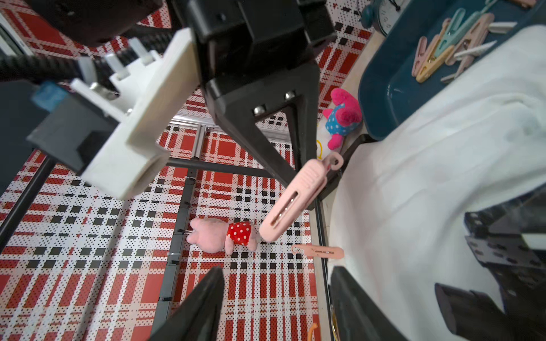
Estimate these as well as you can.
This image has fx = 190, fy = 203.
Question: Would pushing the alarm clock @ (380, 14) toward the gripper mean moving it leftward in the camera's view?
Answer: yes

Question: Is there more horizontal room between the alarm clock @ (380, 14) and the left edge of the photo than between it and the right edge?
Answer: yes

